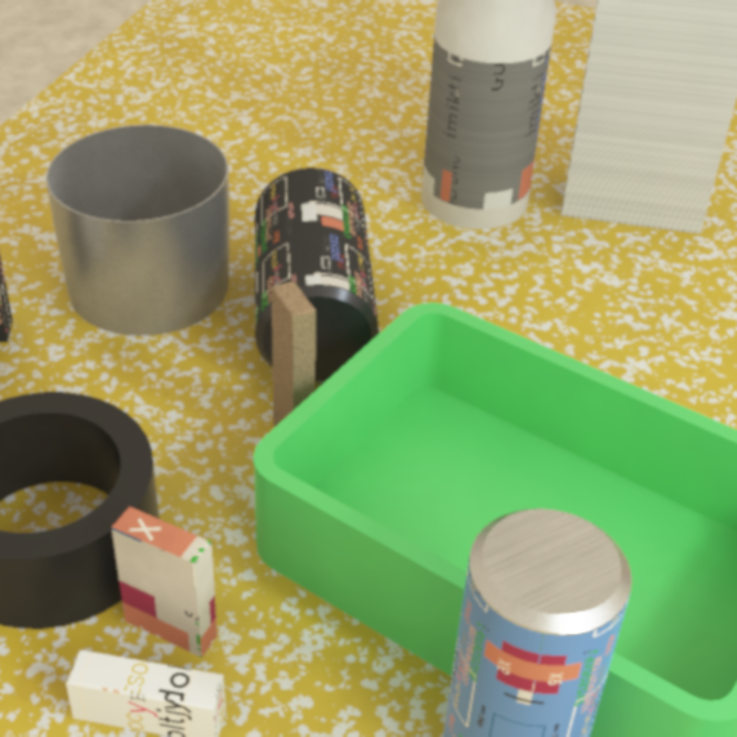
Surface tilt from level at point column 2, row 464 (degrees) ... 90
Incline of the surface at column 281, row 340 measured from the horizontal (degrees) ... 90
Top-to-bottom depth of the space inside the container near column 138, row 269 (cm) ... 7.8
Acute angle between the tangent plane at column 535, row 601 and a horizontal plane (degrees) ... 1
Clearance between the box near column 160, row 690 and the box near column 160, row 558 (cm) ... 2.3
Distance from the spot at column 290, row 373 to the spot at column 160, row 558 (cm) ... 12.9
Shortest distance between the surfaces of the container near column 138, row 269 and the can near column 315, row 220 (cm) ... 1.5
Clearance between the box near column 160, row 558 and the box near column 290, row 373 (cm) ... 11.5
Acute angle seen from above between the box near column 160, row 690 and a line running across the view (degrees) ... 9
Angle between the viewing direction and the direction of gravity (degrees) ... 49
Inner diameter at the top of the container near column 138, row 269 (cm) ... 10.0
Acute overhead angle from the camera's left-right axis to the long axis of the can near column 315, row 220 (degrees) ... 86
